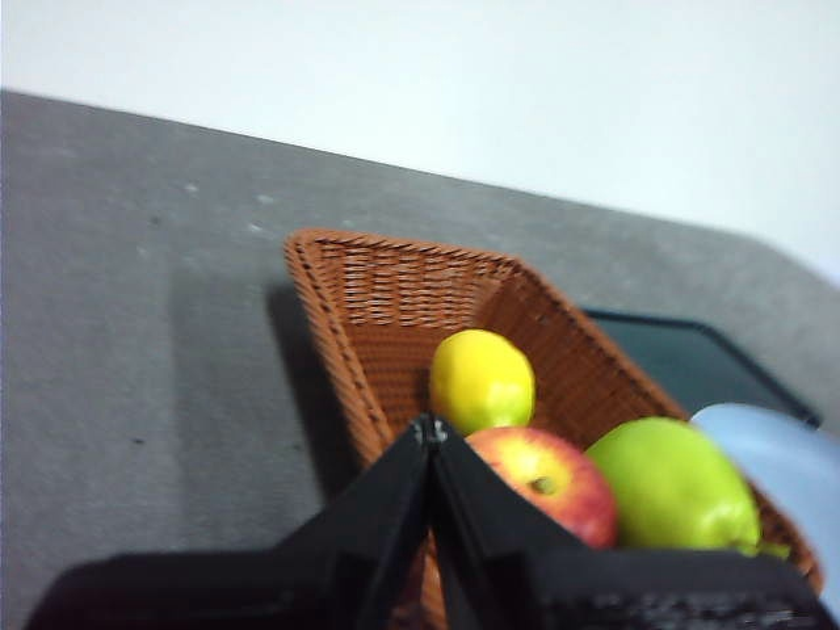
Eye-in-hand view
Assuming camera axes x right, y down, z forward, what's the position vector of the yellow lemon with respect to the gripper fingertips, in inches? 1.0, 0.2, 6.5
